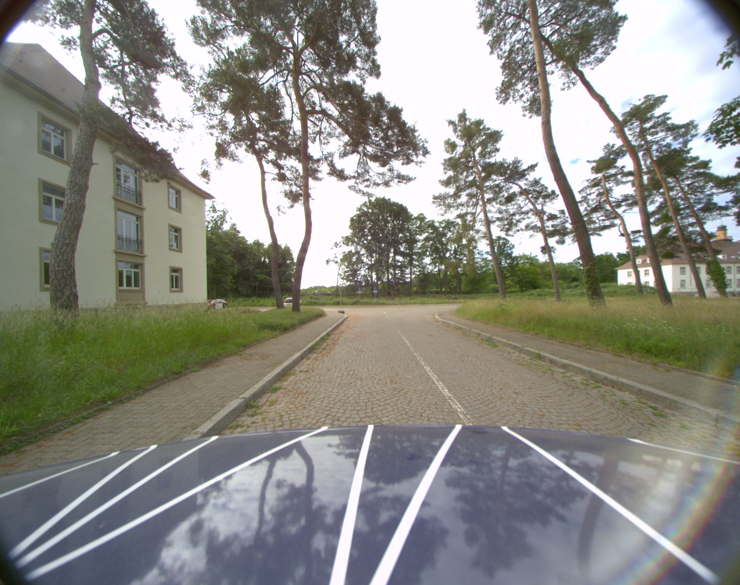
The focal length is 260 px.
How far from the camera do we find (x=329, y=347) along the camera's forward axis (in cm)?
894

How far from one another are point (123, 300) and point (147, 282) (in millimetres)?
2341

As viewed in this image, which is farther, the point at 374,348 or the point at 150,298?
the point at 150,298

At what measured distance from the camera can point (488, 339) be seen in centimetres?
928

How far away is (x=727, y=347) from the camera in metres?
5.25

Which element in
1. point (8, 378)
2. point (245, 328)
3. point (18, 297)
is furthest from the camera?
point (18, 297)

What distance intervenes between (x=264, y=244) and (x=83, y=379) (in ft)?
240

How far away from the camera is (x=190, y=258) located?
79.0ft

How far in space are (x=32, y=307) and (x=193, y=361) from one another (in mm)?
14967

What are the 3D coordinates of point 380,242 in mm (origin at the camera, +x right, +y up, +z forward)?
(2454, 14116, 69461)

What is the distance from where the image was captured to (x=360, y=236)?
7423cm

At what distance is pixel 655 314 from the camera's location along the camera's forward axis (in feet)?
28.1

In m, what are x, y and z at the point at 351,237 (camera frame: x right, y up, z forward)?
(-5.62, 15.93, 71.98)

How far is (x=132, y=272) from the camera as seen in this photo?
1843 cm

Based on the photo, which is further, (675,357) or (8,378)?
(675,357)

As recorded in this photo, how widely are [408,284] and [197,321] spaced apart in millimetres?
66013

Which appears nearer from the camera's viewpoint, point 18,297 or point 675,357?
point 675,357

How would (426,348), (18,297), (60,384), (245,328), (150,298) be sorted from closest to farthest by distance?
(60,384)
(426,348)
(245,328)
(18,297)
(150,298)

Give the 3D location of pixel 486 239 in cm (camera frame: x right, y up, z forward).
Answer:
(1396, 670, 3139)

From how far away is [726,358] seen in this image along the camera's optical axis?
4.77 meters

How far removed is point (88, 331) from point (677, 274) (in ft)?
388

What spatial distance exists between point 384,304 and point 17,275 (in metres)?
34.1

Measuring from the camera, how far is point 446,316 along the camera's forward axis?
62.0 ft
